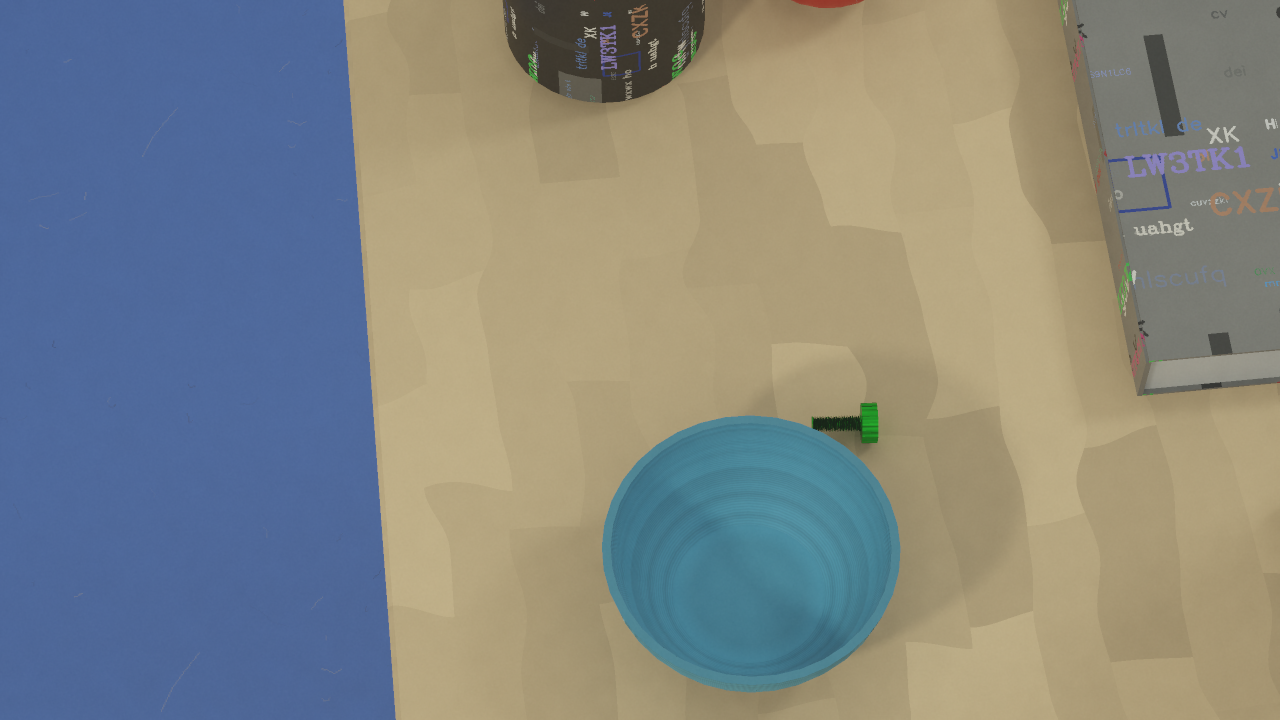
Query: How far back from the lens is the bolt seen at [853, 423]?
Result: 111.1 centimetres
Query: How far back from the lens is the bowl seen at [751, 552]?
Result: 109.2 centimetres
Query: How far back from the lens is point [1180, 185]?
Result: 113.8 centimetres
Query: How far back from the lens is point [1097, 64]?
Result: 116.5 centimetres
